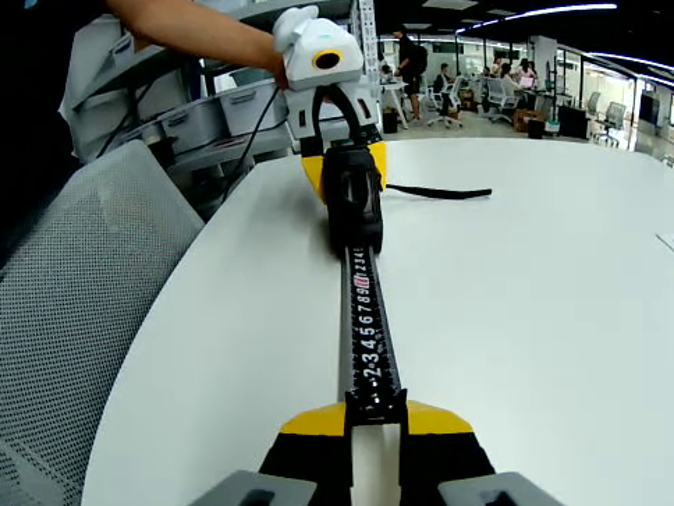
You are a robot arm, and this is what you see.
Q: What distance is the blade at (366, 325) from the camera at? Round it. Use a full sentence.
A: The image puts the blade at (366, 325) at a depth of 0.16 m.
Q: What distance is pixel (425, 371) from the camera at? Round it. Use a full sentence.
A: The image puts pixel (425, 371) at a depth of 0.15 m.
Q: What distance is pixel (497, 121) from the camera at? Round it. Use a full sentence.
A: The image puts pixel (497, 121) at a depth of 4.10 m.
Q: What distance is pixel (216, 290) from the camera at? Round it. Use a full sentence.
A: The image puts pixel (216, 290) at a depth of 0.25 m.
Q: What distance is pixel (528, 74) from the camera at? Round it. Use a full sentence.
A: The image puts pixel (528, 74) at a depth of 3.54 m.
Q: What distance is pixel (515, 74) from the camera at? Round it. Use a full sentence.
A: The image puts pixel (515, 74) at a depth of 3.68 m.
